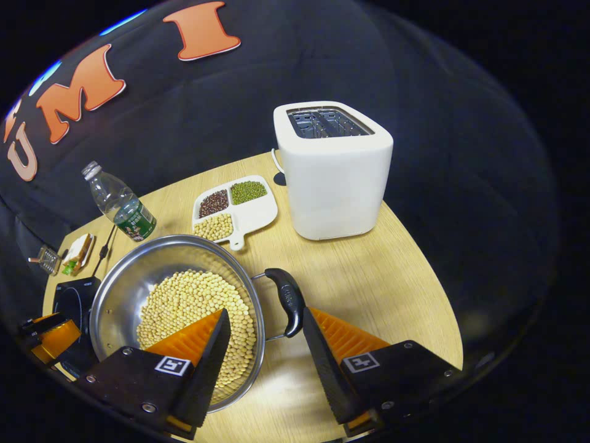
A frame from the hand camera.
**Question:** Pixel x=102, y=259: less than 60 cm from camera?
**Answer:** yep

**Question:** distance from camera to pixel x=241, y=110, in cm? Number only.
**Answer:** 44.3

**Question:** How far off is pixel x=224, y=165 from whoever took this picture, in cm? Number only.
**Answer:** 51.6

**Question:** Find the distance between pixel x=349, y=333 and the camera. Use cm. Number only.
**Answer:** 9.9

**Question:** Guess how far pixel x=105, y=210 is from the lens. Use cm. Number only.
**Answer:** 19.0

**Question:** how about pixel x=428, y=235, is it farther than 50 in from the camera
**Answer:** nope

